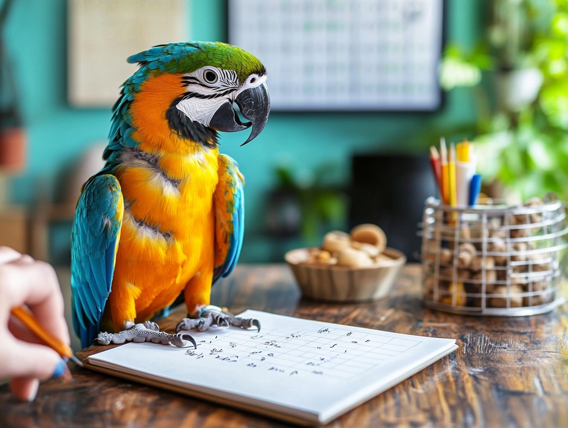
Q1. What would the beige snack ring at (369, 235) measure tip to tip?
(A) 1.7 inches
(B) 3.1 inches
A1. (A)

Q2. Please work out how wide the yellow pencil at (44, 334) is. Measure in inches.
A2. 0.3 inches

Q3. What's the depth to the wicker bowl?
(A) 38.4 inches
(B) 24.1 inches
(C) 15.1 inches
A3. (A)

Q4. what's the real distance the yellow pencil at (44, 334) to the beige snack ring at (369, 235)
(A) 33.3 inches
(B) 58.3 inches
(C) 19.0 inches
(D) 102.3 inches
A4. (C)

